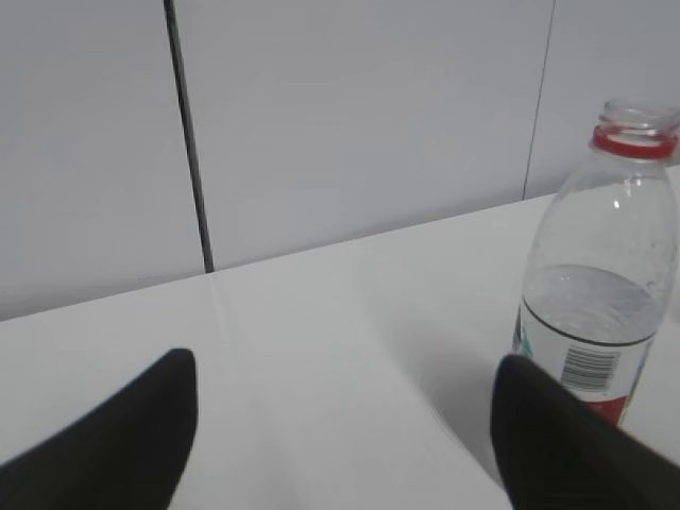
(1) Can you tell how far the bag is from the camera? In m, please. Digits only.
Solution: No bag visible.
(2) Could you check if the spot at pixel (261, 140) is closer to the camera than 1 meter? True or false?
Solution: True.
